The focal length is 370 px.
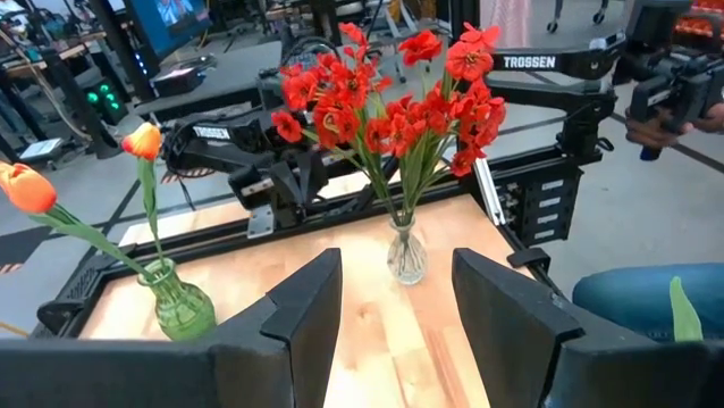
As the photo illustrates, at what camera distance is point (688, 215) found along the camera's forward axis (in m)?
1.703

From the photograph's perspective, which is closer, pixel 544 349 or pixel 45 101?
pixel 544 349

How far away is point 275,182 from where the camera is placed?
20.18 inches

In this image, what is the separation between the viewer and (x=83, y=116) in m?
3.511

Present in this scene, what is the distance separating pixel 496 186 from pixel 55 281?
263.1 centimetres

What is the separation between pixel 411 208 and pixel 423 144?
0.380 ft

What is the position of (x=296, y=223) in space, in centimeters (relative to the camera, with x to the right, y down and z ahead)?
(-12.7, 3.8, 72.2)

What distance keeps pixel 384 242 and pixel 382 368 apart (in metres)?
0.244

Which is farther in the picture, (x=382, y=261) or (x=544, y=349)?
(x=382, y=261)

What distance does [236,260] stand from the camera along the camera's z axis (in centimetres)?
69.1

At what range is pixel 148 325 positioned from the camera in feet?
1.940

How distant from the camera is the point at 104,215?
2744 mm

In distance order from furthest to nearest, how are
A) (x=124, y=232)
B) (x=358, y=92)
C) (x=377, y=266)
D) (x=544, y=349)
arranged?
1. (x=124, y=232)
2. (x=377, y=266)
3. (x=358, y=92)
4. (x=544, y=349)

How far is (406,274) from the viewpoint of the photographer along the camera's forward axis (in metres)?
0.562

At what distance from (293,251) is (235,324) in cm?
63.4

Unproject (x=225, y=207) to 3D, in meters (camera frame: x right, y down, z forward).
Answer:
(-0.314, 0.008, 0.848)

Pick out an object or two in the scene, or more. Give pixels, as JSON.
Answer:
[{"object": "clear vase", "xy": [404, 255]}]

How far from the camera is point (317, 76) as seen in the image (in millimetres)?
378
